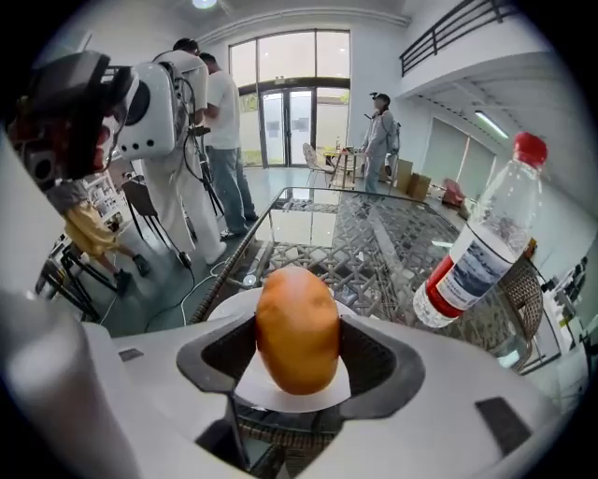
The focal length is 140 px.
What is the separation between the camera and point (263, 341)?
7.4cm

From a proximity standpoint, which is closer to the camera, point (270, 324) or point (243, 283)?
point (270, 324)

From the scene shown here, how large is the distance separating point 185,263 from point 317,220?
1.10 meters

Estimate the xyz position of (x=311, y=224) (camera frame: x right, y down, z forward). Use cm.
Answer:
(3.1, -4.6, 34.2)

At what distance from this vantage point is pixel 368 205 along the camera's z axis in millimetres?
425

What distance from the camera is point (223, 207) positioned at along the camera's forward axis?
1.14 metres

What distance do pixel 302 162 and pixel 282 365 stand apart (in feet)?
14.65

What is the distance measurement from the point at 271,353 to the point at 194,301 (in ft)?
3.45

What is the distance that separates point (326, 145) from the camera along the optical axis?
3398 millimetres

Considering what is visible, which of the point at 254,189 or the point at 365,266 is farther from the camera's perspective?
the point at 254,189

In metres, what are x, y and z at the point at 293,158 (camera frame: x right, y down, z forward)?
(-0.149, -2.493, 3.750)

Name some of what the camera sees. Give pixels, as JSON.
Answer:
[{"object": "white plate", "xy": [228, 312]}, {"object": "plastic water bottle", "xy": [477, 248]}]

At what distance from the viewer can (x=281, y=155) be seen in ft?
12.26

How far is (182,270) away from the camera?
3.173ft

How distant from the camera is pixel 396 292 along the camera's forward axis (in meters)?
0.20

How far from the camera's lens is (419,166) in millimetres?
3011

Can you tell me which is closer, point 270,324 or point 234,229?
point 270,324

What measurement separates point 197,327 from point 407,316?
253mm
